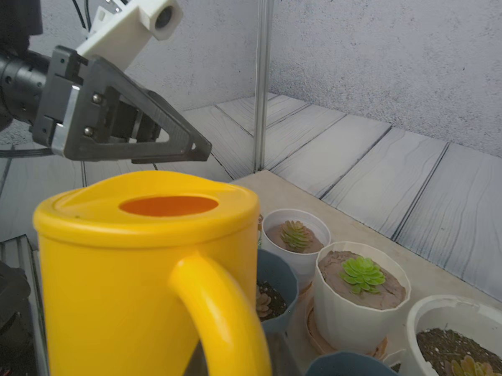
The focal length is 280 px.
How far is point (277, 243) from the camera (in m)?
0.505
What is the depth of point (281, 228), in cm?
52.6
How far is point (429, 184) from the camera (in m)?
0.622
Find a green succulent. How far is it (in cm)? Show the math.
Location: (360, 272)
Endpoints: (351, 284), (377, 264)
Size in pixels = sqrt((377 - 351)^2 + (284 - 264)^2) = 33 px
True size ≈ 4.7 cm
Depth = focal length * true size / size in pixels = 280 * 4.7 / 33 = 39.9 cm
